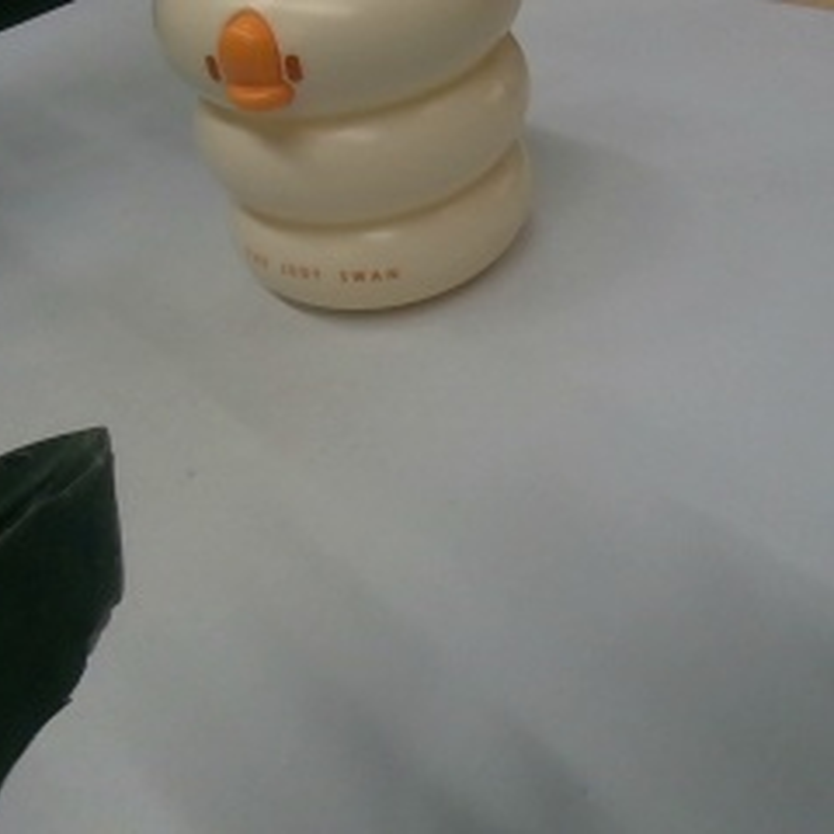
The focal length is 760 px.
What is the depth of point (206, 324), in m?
0.252
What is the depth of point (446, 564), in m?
0.177
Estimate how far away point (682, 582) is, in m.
0.165
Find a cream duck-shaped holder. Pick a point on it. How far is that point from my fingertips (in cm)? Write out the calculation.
Where the fingertips would meet: pixel (464, 474), depth ≈ 11.2 cm
Cream duck-shaped holder: pixel (363, 109), depth ≈ 18.8 cm
Forward = object depth - fingertip depth = 18.8 - 11.2 = 7.6 cm
Right of the fingertips ≈ -1.9 cm
Down from the fingertips ≈ -8.6 cm
Straight-line distance = √(forward² + right² + down²) = √(7.6² + (-1.9)² + (-8.6)²) = 11.6 cm
